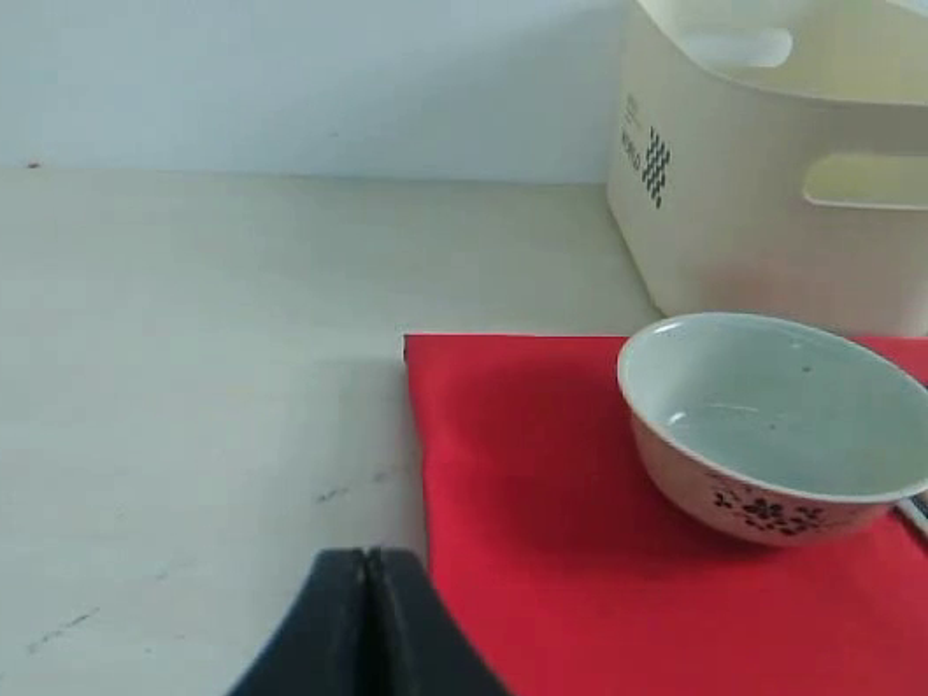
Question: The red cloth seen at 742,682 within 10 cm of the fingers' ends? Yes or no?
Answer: no

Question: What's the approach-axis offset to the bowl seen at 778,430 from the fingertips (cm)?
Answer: About 25.9 cm.

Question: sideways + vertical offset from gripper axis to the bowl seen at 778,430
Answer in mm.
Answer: Move 185 mm to the right and 86 mm down.

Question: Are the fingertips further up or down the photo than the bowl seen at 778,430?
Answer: In the photo, the fingertips appear further down.

